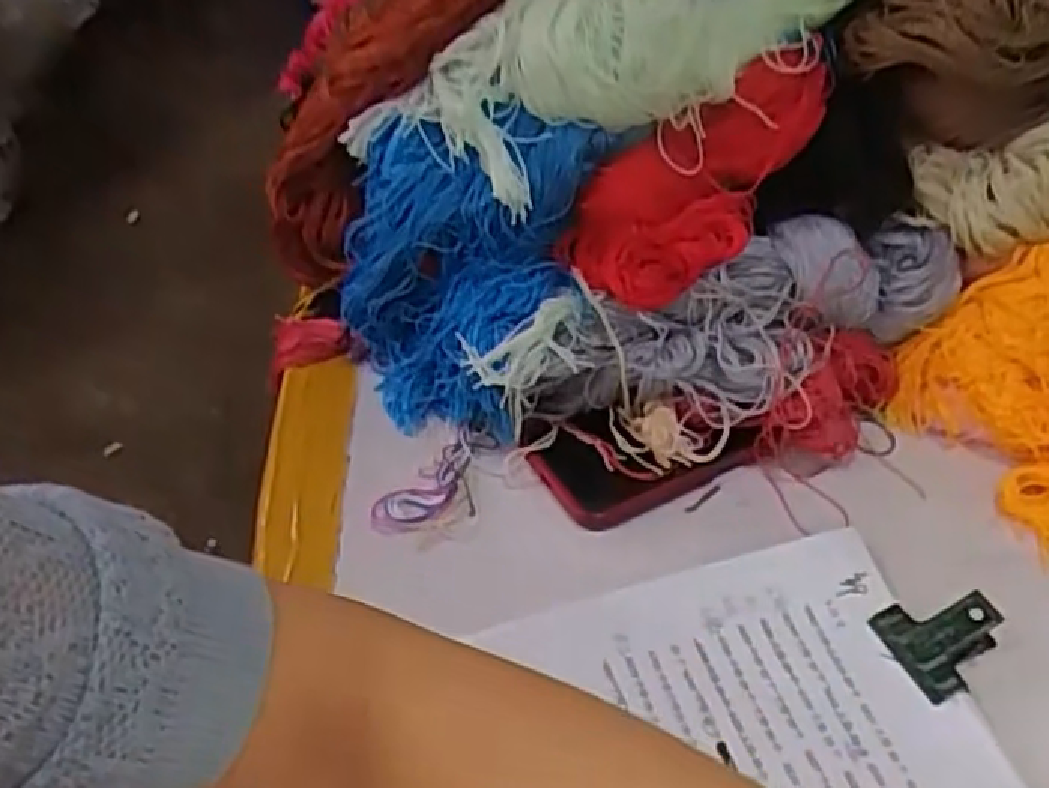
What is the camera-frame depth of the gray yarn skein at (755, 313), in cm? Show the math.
Edge pixels: (534, 406), (949, 237)
Physical size across the view ≈ 24.4 cm
Size in pixels = √((949 - 534)² + (406 - 237)²) = 448 px
Focal length ≈ 1000 px
Depth = focal length · physical size / size in pixels = 1000 · 24.4 / 448 = 54.5 cm
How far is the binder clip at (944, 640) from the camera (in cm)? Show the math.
Edge pixels: (893, 603), (966, 690)
Physical size across the view ≈ 5.1 cm
Size in pixels = √((966 - 893)² + (690 - 603)²) = 114 px
Depth = focal length · physical size / size in pixels = 1000 · 5.1 / 114 = 44.7 cm
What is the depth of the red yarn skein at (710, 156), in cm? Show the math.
Edge pixels: (571, 268), (829, 78)
Physical size across the view ≈ 17.1 cm
Size in pixels = √((829 - 571)² + (268 - 78)²) = 320 px
Depth = focal length · physical size / size in pixels = 1000 · 17.1 / 320 = 53.4 cm
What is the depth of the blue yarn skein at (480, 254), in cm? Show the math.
Edge pixels: (514, 106), (400, 429)
Physical size across the view ≈ 19.4 cm
Size in pixels = √((514 - 400)² + (429 - 106)²) = 343 px
Depth = focal length · physical size / size in pixels = 1000 · 19.4 / 343 = 56.6 cm
